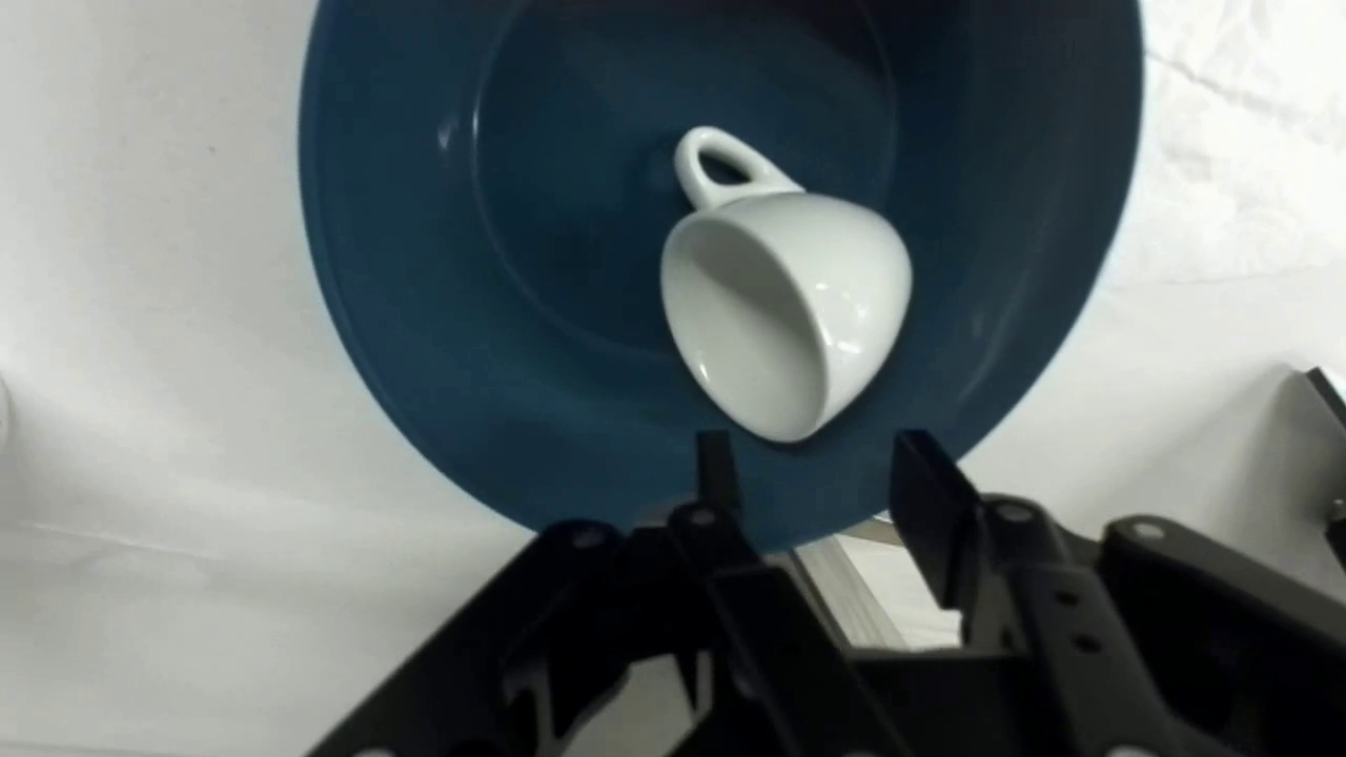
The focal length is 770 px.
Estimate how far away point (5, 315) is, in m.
0.194
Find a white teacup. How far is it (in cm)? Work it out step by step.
Location: (787, 264)
Edge pixels: (666, 243), (883, 360)
Span in the image = √((883 - 666)² + (360 - 243)²) = 247 px
Real span ≈ 6.2 cm
Distance from the camera = focal length · real span / span in the image = 770 · 6.2 / 247 = 19.3 cm
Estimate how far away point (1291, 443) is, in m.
0.339
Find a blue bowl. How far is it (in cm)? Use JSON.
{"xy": [497, 117], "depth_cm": 19.5}
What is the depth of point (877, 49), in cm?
20.8
